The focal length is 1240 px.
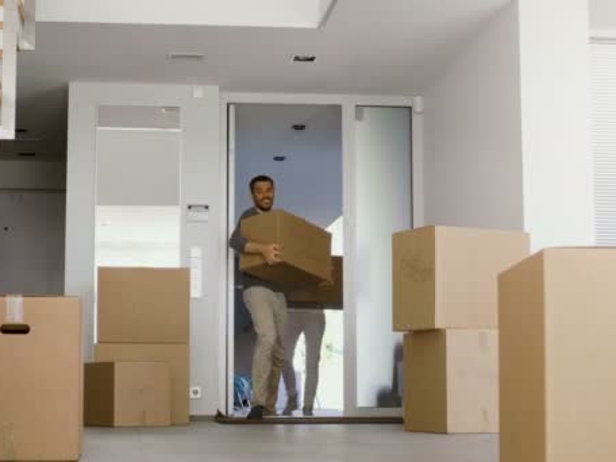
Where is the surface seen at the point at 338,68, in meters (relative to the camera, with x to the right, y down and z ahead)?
(0.17, -0.93, 7.04)

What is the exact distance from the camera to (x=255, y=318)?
684 centimetres

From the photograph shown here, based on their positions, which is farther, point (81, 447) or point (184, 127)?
point (184, 127)

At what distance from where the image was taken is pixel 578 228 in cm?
576

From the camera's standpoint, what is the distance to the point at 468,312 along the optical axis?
514 cm

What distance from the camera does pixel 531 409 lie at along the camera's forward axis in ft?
8.00

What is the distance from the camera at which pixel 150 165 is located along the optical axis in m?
7.39

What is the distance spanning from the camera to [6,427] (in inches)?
142

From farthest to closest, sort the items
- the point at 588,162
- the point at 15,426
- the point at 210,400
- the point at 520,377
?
the point at 210,400 → the point at 588,162 → the point at 15,426 → the point at 520,377

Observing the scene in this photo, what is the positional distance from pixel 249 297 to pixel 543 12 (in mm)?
2273

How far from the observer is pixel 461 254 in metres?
5.14

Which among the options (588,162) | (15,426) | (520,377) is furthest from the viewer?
(588,162)

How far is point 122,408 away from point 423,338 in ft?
5.15

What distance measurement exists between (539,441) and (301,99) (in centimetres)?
545

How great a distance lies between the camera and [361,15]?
5.99 meters

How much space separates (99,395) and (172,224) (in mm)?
1633

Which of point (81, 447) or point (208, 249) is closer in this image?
point (81, 447)

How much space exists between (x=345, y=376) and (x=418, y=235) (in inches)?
95.4

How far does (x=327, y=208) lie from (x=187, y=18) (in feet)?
6.91

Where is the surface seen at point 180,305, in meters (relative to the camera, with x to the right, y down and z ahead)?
(-0.66, 0.39, 6.43)

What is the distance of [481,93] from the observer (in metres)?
6.37

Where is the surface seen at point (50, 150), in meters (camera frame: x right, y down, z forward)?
(-1.98, -0.62, 9.49)

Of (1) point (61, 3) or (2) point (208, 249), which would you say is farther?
(2) point (208, 249)
